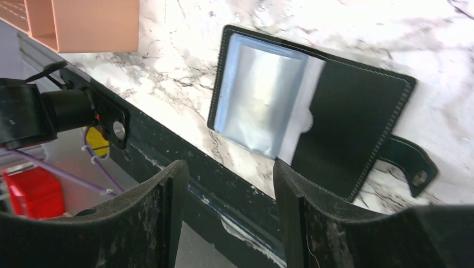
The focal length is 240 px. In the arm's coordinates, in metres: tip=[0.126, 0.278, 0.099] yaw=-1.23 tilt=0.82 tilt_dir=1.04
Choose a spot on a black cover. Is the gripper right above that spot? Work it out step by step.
Black cover: at (363, 92)
Going straight down, the gripper lands at: (286, 135)
Gap right in the image: about 0.058 m
Gap up in the image: about 0.041 m
Image right, in the arm's axes = (cos(yaw), sin(yaw)) = (cos(-1.23), sin(-1.23)) = (0.334, -0.942)
Image up, in the arm's axes = (-sin(yaw), cos(yaw)) = (0.942, 0.334)
Move = gap right * image right + gap up * image up = 0.058 * (0.334, -0.942) + 0.041 * (0.942, 0.334) = (0.058, -0.041) m
New position = tip + move = (0.126, 0.278) + (0.058, -0.041) = (0.184, 0.237) m
Length of the move = sqrt(0.058^2 + (-0.041)^2) = 0.071 m
Lined up (within 0.02 m)? 0.071 >= 0.02, so no
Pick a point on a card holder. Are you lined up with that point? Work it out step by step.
Card holder: at (307, 105)
Going straight down, the gripper lands at: (286, 135)
Gap right in the image: about 0.019 m
Gap up in the image: about 0.028 m
Image right, in the arm's axes = (cos(yaw), sin(yaw)) = (cos(-1.23), sin(-1.23)) = (0.334, -0.942)
Image up, in the arm's axes = (-sin(yaw), cos(yaw)) = (0.942, 0.334)
Move = gap right * image right + gap up * image up = 0.019 * (0.334, -0.942) + 0.028 * (0.942, 0.334) = (0.033, -0.009) m
New position = tip + move = (0.126, 0.278) + (0.033, -0.009) = (0.159, 0.269) m
Length of the move = sqrt(0.033^2 + (-0.009)^2) = 0.034 m
Lined up (within 0.02 m)? 0.034 >= 0.02, so no
